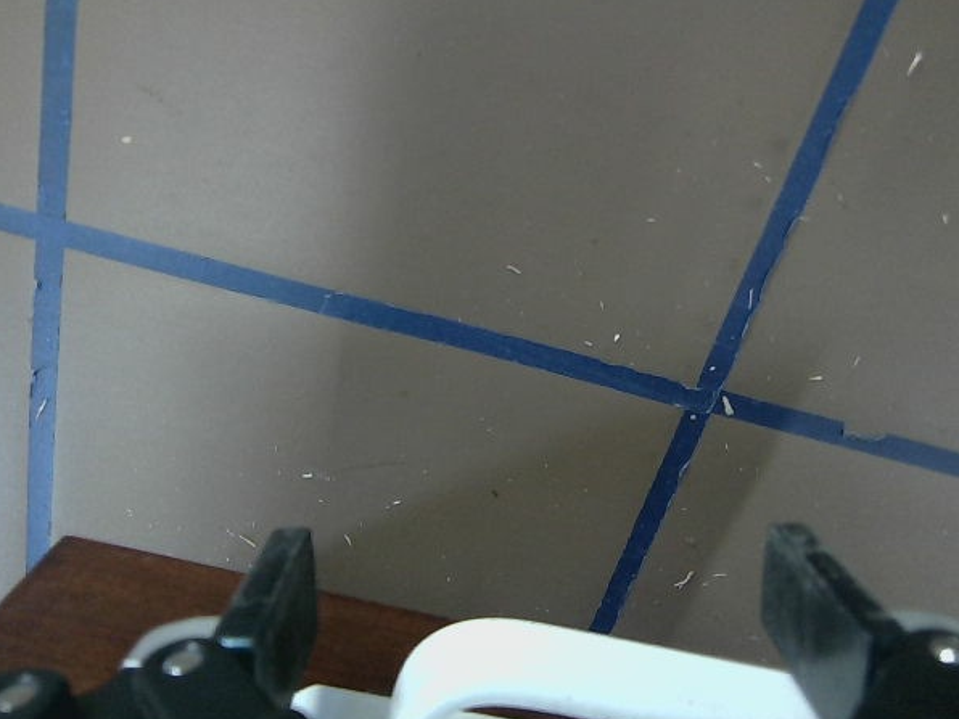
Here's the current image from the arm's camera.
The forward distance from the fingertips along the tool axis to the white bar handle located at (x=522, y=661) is 11 mm.
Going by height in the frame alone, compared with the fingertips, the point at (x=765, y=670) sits lower.
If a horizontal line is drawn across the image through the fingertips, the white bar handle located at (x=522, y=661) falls below it.
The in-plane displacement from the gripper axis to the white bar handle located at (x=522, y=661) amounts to 3 mm to the left and 38 mm down.
